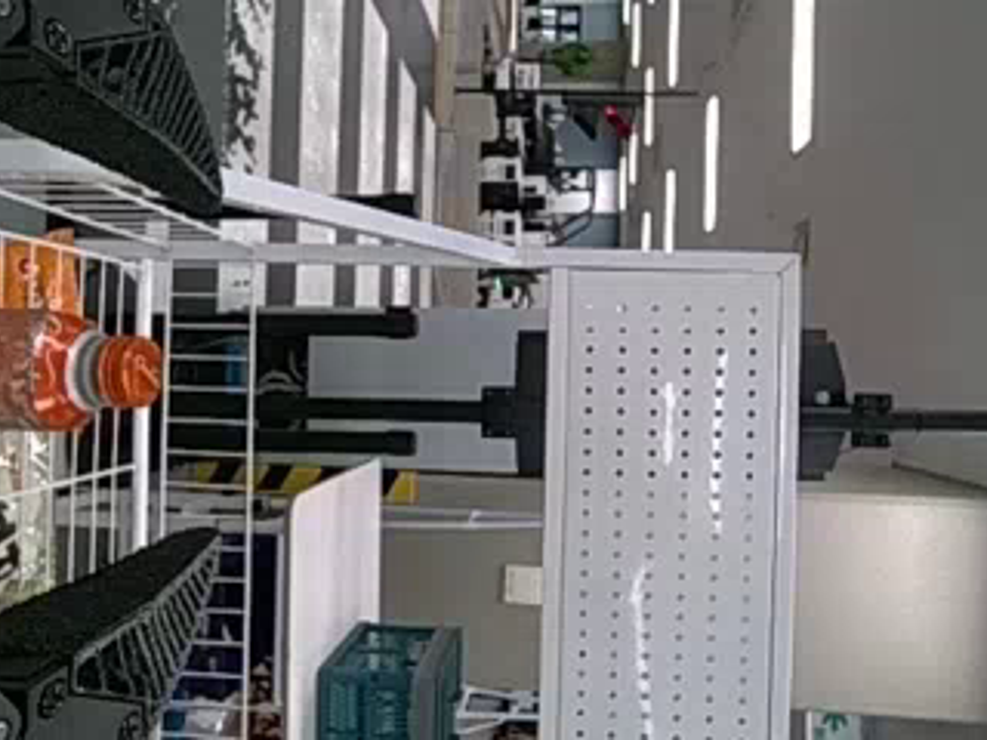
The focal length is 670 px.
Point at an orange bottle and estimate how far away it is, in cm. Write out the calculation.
Location: (26, 368)
Endpoints: (43, 312), (43, 430)
Apparent size = 430 - 312 = 118 px
Physical size ≈ 5.9 cm
Distance = focal length * physical size / apparent size = 670 * 5.9 / 118 = 33.5 cm
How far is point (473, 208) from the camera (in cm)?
753.3
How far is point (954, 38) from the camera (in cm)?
251.0
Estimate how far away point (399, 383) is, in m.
2.278
